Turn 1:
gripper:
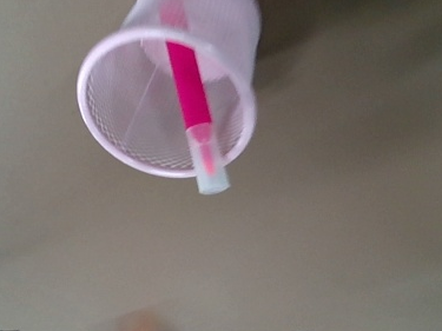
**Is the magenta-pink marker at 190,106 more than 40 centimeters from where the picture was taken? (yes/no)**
No

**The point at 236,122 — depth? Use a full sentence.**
The image puts the point at 236,122 at a depth of 25.7 centimeters.

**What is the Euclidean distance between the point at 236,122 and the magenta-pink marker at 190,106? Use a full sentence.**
The magenta-pink marker at 190,106 lies at a distance from the point at 236,122 of about 2.9 centimeters.

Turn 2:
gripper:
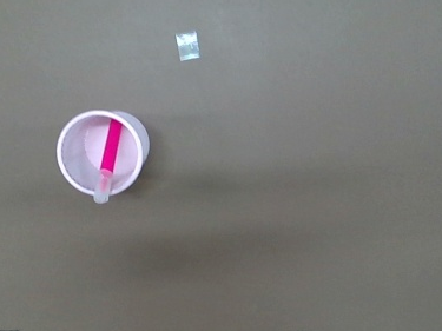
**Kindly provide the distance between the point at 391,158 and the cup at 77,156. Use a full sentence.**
distance from the point at 391,158 to the cup at 77,156 is roughly 37.4 centimeters

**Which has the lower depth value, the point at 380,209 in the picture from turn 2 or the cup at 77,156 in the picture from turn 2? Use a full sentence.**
Measured from the camera, the closer of the point at 380,209 in the picture from turn 2 and the cup at 77,156 in the picture from turn 2 is the cup at 77,156 in the picture from turn 2.

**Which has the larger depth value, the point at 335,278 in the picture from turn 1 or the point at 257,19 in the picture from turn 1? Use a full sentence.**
Of the point at 335,278 in the picture from turn 1 and the point at 257,19 in the picture from turn 1, the camera is farther from the point at 335,278 in the picture from turn 1.

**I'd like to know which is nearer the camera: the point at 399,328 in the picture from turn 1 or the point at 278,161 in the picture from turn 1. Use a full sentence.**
Between the point at 399,328 in the picture from turn 1 and the point at 278,161 in the picture from turn 1, the one more in the foreground is the point at 278,161 in the picture from turn 1.

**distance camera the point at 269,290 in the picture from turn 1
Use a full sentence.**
From the lens, the point at 269,290 in the picture from turn 1 is about 50.0 centimeters away.

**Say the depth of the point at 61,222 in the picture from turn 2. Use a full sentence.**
The point at 61,222 in the picture from turn 2 sits 57.3 centimeters from the camera.

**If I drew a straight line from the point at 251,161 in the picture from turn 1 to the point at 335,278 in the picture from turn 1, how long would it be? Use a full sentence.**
A string stretched from the point at 251,161 in the picture from turn 1 to the point at 335,278 in the picture from turn 1 would measure 17.8 centimeters.

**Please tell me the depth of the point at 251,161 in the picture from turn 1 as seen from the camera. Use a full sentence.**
The distance from the camera to the point at 251,161 in the picture from turn 1 is 36.8 centimeters.

